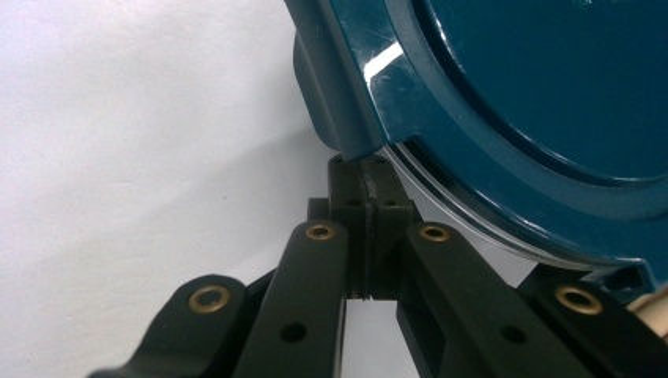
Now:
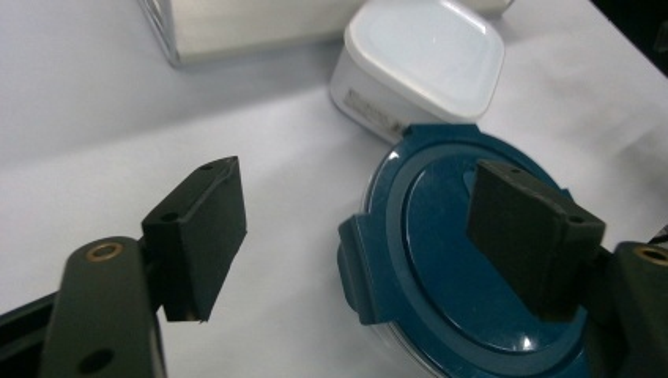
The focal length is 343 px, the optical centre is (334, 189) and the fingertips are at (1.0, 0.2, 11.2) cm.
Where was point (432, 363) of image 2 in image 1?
[485, 204]
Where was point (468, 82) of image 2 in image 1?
out of view
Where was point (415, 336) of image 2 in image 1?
[455, 163]
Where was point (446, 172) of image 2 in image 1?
out of view
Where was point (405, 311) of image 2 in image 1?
[434, 119]
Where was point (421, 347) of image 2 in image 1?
[466, 180]
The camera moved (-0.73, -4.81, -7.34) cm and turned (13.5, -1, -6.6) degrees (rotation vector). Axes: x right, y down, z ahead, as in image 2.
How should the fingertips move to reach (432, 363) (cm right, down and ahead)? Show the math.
Same point in image 1: (485, 204)
Lens distortion: small
Without the rotation = (485, 204) rotated by (-13.5, 1, 6.6) degrees = (492, 307)
Parallax in x = 492 - 432 = 60 px
Pixels from centre = 492 - 334 = 158 px
Depth = (focal length * move right - pixels from centre * move ahead) / parallax = (343 * (-0.73) - 158 * (-7.34)) / 60 = (-250.39 - (-1159.72)) / 60 = 909.33 / 60 = 15.2 cm
Right of the camera = (x - centre x) * depth / focal length = (432 - 334) * 15.2 / 343 = 4.3 cm
Down from the camera = (y - centre y) * depth / focal length = (363 - 189) * 15.2 / 343 = 7.7 cm
From the fingertips = (right, down, depth) - fingertips = (4.3, 7.7, 15.2) - (1.0, 0.2, 11.2) = (3.3, 7.5, 4.0) cm
Between the fingers? no
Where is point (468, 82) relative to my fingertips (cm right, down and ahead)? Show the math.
Same point in image 1: out of view, so can't triangulate
Depth ~ 24.1 cm
Right of the camera = (x - centre x) * depth / focal length = (468 - 334) * 24.1 / 343 = 9.4 cm
Down from the camera = (y - centre y) * depth / focal length = (82 - 189) * 24.1 / 343 = -7.5 cm
From the fingertips = (right, down, depth) - fingertips = (9.4, -7.5, 24.1) - (1.0, 0.2, 11.2) = (8.4, -7.7, 12.9) cm
Between the fingers? no
